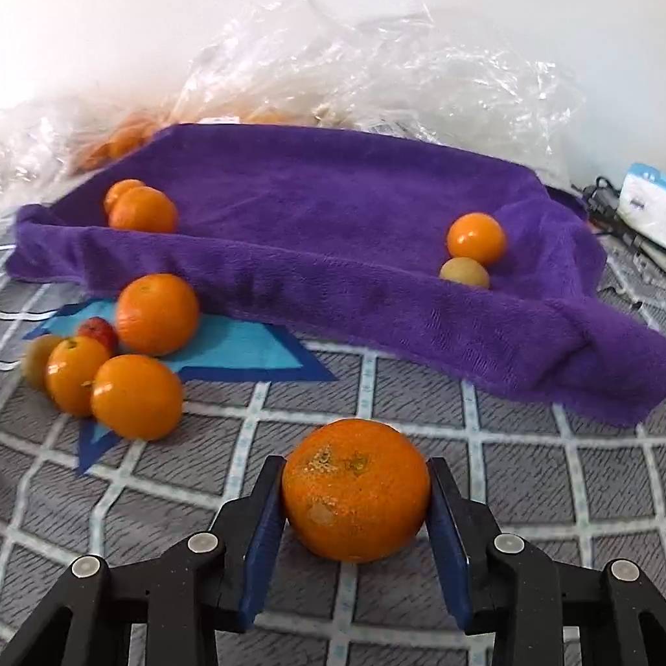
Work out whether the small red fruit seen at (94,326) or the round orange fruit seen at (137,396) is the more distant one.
the small red fruit
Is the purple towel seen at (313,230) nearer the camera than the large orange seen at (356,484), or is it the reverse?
the large orange
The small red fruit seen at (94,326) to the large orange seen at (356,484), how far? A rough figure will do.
14 centimetres
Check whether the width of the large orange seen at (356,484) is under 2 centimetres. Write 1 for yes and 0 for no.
0
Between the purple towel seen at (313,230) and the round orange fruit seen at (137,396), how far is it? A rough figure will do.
16 centimetres
